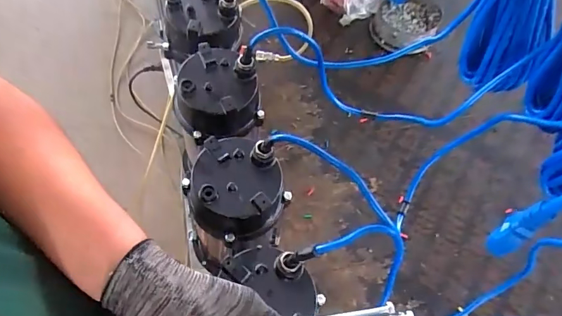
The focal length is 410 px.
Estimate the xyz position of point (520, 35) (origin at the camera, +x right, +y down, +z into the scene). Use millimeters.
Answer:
(259, -132, 491)

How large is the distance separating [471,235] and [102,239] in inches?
26.04

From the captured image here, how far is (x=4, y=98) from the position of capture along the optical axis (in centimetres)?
34.5

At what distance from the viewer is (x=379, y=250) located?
2.391 feet

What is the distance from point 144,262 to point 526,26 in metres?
0.460

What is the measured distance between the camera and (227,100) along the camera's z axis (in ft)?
1.776

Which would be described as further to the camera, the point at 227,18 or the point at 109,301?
the point at 227,18

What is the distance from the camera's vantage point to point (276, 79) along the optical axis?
896mm

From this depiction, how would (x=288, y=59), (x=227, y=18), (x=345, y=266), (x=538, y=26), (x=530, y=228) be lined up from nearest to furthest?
1. (x=530, y=228)
2. (x=538, y=26)
3. (x=227, y=18)
4. (x=345, y=266)
5. (x=288, y=59)

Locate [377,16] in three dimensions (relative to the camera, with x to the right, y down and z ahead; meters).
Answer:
(0.209, -0.310, 0.962)

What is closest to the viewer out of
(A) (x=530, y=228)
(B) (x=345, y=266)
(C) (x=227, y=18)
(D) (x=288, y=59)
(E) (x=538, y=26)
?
(A) (x=530, y=228)

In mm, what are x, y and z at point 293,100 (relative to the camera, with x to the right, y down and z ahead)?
(24, -117, 870)

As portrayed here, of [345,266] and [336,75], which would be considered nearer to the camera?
[345,266]

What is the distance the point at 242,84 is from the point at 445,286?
48.0 centimetres

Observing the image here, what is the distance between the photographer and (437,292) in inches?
27.70

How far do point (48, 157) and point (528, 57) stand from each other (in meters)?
0.498

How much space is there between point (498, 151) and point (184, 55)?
0.629 meters

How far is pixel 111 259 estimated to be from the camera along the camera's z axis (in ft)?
1.014

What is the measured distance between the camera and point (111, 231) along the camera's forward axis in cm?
31.4

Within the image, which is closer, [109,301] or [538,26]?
[109,301]

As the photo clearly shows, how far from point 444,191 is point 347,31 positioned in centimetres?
43.0

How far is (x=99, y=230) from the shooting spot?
311 millimetres

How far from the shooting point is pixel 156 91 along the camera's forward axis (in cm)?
136.4
